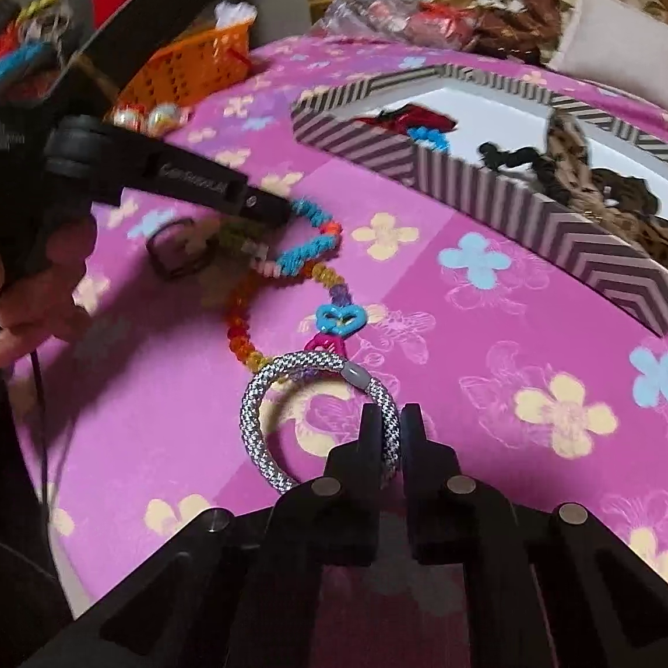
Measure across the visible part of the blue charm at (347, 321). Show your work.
Actual size ≈ 2.3 cm
Endpoints: (316, 321), (366, 321)
Size in the image = 366 - 316 = 50 px
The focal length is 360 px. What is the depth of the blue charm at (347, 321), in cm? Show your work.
Depth = focal length × actual size / size in the image = 360 × 2.3 / 50 = 16.6 cm
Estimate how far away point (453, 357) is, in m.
0.150
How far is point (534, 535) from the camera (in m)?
0.060
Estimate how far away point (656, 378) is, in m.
0.135
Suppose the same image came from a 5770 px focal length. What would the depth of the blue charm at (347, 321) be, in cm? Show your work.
Depth = focal length × actual size / size in the image = 5770 × 2.3 / 50 = 265.4 cm
